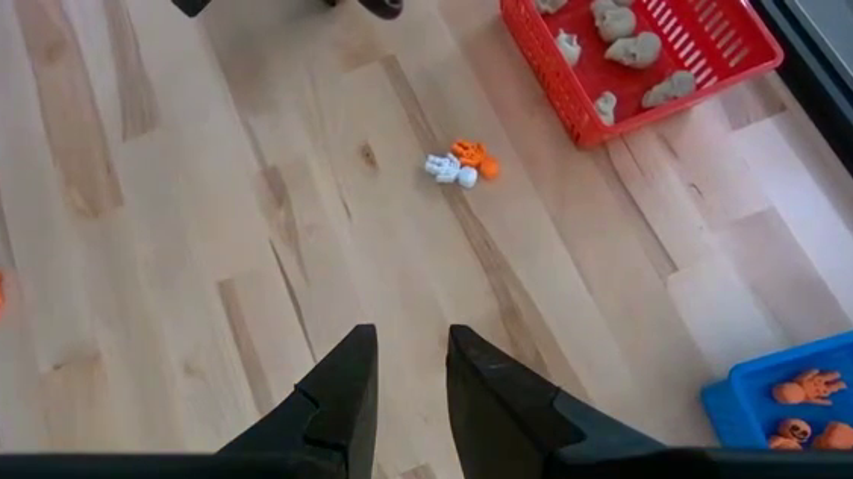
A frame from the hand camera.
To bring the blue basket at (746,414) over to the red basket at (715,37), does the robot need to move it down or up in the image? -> up
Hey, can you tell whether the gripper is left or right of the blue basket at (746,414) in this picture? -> left
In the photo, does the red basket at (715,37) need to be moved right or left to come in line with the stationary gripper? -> left
